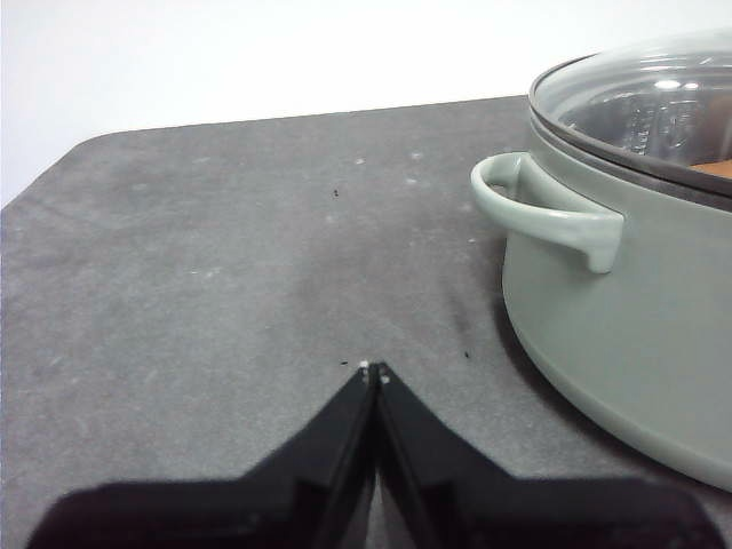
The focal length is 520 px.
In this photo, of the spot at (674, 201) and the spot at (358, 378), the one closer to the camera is the spot at (358, 378).
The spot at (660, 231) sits 0.176 m from the camera.
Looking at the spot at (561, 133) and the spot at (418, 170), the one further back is the spot at (418, 170).
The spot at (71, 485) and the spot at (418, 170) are 0.404 m apart.
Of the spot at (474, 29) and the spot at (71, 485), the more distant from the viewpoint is the spot at (474, 29).
